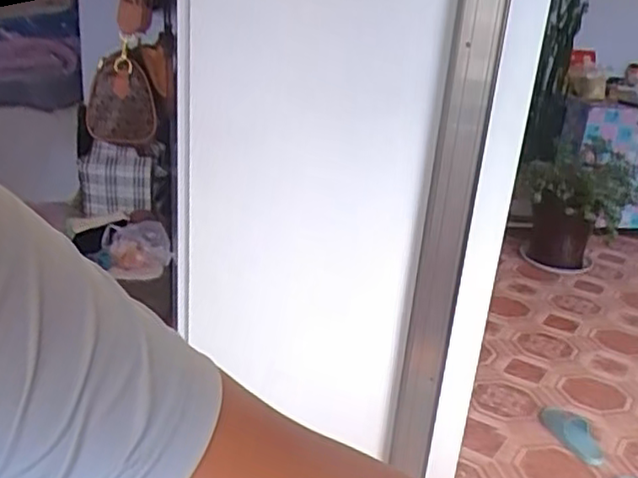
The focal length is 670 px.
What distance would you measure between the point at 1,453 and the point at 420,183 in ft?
4.82

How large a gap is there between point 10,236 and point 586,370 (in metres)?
2.44

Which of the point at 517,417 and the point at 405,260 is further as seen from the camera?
the point at 517,417

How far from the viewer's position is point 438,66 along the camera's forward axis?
3.860ft

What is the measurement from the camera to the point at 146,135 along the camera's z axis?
1.21 meters

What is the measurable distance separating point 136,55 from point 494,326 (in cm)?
181.9

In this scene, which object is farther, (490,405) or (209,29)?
(490,405)

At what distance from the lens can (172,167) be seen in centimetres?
287.7

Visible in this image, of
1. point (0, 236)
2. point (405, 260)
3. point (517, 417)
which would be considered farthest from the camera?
point (517, 417)

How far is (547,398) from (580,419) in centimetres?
19.8

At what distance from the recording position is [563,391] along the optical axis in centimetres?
219.1

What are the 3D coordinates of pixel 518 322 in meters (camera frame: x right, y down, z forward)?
(0.764, 0.321, 2.547)

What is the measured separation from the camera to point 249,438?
23.6 centimetres

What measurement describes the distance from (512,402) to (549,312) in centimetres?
67.3

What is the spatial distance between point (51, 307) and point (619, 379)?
7.833 ft

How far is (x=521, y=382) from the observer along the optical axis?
224.7cm

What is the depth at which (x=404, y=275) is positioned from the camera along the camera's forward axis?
190.2 cm

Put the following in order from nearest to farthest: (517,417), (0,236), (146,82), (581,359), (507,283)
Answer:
(0,236), (146,82), (517,417), (581,359), (507,283)

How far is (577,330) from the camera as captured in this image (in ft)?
8.25

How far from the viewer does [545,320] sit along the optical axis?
2631 millimetres

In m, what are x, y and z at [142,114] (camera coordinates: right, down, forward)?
(-0.324, -0.231, 1.226)

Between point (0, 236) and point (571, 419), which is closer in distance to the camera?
point (0, 236)

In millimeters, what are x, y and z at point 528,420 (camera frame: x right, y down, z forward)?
(661, 574, 2105)
